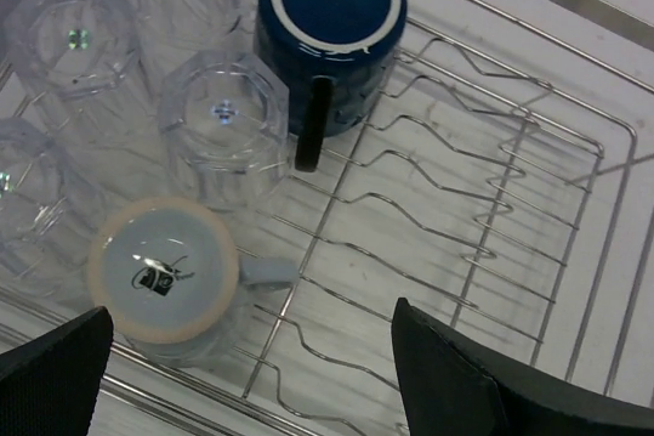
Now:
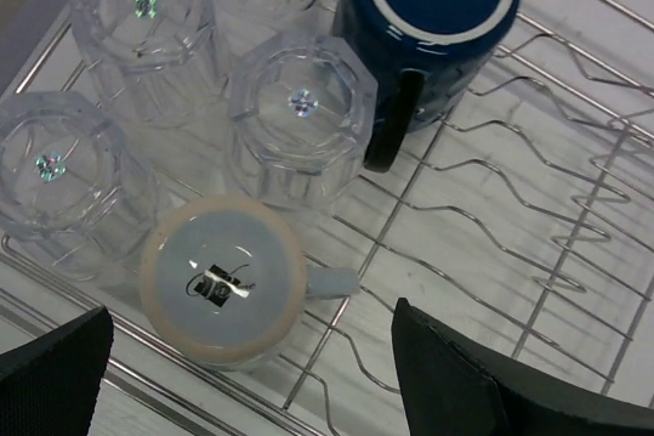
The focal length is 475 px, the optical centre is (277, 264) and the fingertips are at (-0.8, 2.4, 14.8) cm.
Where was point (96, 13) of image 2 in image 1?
[34, 49]
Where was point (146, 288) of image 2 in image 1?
[95, 284]
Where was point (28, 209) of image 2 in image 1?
out of view
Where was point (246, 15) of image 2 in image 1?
[176, 42]
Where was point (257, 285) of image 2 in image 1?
[196, 274]
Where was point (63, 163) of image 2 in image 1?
[12, 182]
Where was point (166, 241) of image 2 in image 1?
[110, 240]
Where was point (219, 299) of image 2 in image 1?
[162, 289]
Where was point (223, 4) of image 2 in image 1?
[154, 35]
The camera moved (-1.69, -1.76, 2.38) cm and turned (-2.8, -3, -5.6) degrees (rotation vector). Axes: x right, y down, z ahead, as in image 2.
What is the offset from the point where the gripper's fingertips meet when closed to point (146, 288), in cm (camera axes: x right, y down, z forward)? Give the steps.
In image 1: (95, 284)
Lens distortion: small
With the camera's turn undone = (95, 284) rotated by (2.8, 3, 5.6) degrees = (123, 244)
Parallax in y = 244 - 288 = -44 px
Pixels from centre = 244 - 264 = -20 px
Depth = (focal length * move down - pixels from centre * move ahead) / parallax = (475 * (-1.76) - (-20) * 2.38) / (-44) = (-836 - (-47.6)) / (-44) = -788.4 / (-44) = 17.9 cm
Right of the camera = (x - centre x) * depth / focal length = (146 - 277) * 17.9 / 475 = -4.9 cm
Down from the camera = (y - centre y) * depth / focal length = (288 - 264) * 17.9 / 475 = 0.9 cm
Offset = (right, down, depth) - fingertips = (-4.9, 0.9, 17.9) - (-0.8, 2.4, 14.8) = (-4.1, -1.5, 3.1) cm
Between the fingers? no
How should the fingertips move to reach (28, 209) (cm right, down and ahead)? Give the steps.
In image 1: out of view, so can't triangulate
Depth by eye ≈ 19.6 cm
Right of the camera = (x - centre x) * depth / focal length = (28 - 277) * 19.6 / 475 = -10.3 cm
Down from the camera = (y - centre y) * depth / focal length = (209 - 264) * 19.6 / 475 = -2.3 cm
Offset = (right, down, depth) - fingertips = (-10.3, -2.3, 19.6) - (-0.8, 2.4, 14.8) = (-9.5, -4.7, 4.8) cm
Between the fingers? no
